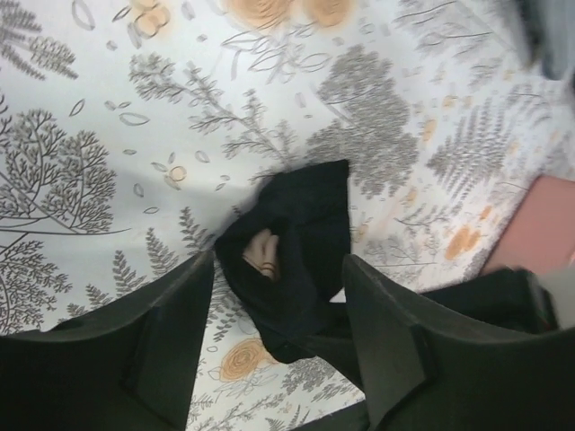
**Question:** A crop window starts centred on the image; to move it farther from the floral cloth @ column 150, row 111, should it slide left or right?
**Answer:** right

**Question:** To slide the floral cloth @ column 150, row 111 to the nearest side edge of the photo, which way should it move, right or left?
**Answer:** left

